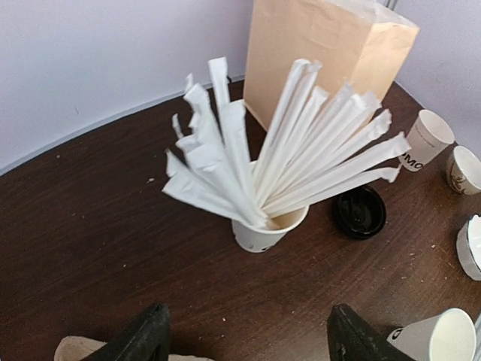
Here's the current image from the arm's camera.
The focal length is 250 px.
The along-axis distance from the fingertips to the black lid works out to 264 millimeters.
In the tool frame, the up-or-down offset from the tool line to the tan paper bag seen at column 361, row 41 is 135 millimeters up.
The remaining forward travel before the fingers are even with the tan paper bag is 187 millimeters.
